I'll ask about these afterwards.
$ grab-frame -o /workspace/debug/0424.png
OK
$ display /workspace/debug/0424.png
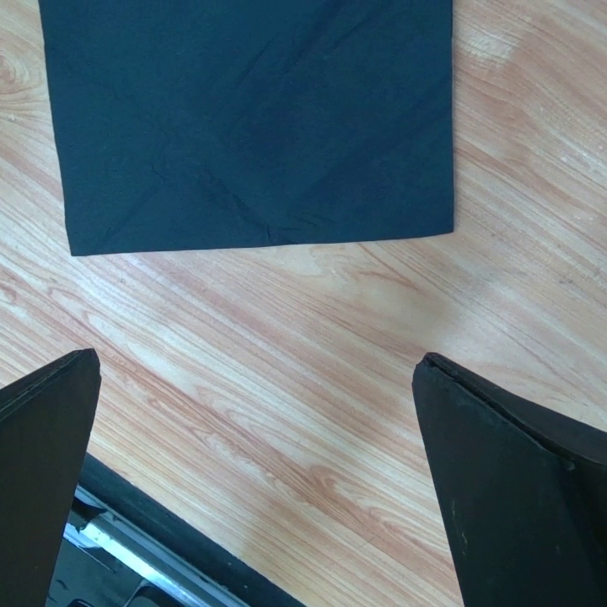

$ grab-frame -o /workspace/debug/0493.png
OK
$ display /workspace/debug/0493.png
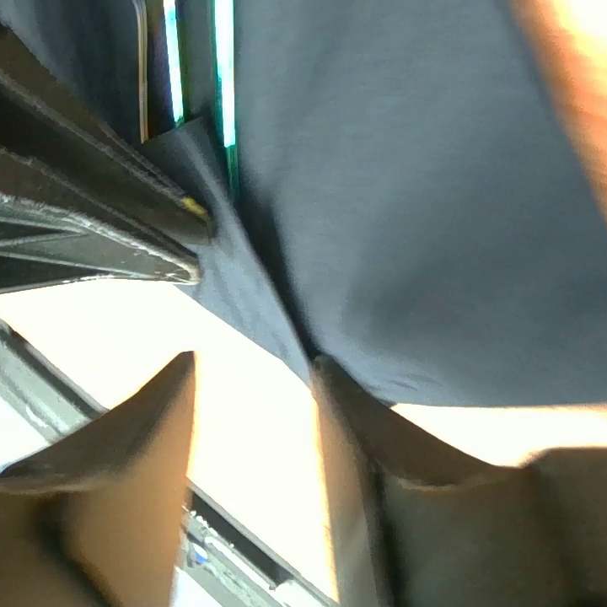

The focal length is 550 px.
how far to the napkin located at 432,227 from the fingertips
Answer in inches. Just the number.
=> 2.3
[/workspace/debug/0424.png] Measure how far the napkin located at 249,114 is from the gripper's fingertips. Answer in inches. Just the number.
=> 6.2
